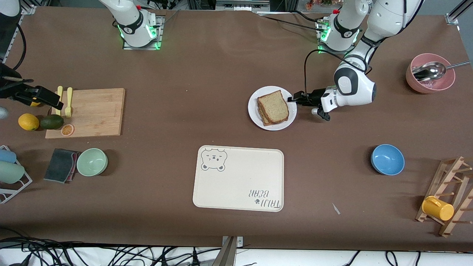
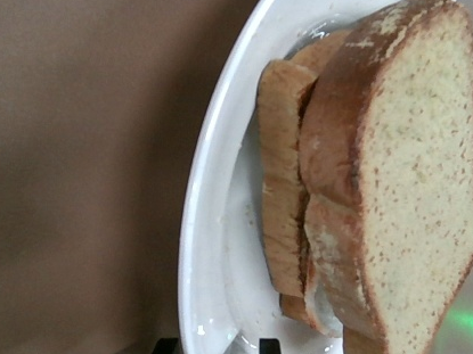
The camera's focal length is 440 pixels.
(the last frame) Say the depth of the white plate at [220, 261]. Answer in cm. 14.3 cm
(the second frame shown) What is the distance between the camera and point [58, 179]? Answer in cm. 12.2 cm
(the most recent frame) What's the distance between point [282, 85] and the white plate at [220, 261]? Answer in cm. 5.9 cm
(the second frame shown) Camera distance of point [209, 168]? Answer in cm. 12.4 cm
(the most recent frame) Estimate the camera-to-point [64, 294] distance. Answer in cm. 12.8 cm
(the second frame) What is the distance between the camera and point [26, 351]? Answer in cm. 12.2 cm
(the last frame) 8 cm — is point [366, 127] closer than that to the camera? no
